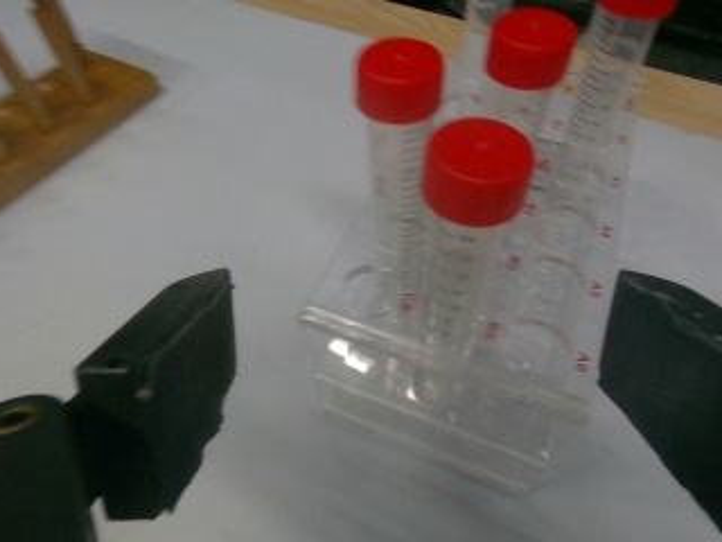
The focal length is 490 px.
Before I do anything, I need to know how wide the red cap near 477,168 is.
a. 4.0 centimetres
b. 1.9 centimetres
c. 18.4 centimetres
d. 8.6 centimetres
b
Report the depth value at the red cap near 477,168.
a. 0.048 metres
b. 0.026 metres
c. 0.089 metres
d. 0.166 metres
c
